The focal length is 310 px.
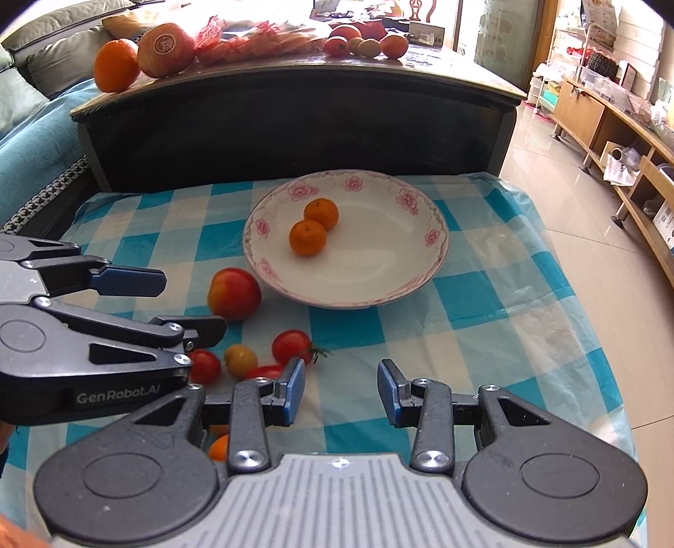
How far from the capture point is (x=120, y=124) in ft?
1.041

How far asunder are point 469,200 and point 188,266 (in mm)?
312

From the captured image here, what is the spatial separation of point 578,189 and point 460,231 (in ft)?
3.608

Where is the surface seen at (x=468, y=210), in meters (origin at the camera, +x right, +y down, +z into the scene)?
(0.142, -0.092, 0.322)

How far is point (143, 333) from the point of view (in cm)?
11.8

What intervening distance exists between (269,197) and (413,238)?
0.144 m

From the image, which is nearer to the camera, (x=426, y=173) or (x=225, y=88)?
(x=225, y=88)

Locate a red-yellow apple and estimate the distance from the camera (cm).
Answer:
[234, 294], 21.8 cm

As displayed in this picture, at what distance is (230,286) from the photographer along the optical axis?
0.718 ft

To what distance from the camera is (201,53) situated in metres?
0.288

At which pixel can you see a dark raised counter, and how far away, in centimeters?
(295, 110), 30.3 centimeters

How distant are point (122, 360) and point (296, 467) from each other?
92mm

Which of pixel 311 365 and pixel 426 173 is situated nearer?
pixel 311 365

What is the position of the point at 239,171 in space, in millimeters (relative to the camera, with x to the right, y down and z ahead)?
(-126, -152, 357)

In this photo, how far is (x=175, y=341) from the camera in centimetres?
13.5

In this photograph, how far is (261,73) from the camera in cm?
26.9

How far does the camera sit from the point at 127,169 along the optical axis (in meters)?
0.377

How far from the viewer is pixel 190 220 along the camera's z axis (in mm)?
320

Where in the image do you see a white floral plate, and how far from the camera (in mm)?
(379, 270), 266 mm

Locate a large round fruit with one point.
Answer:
(165,44)

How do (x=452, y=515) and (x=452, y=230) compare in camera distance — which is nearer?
(x=452, y=515)
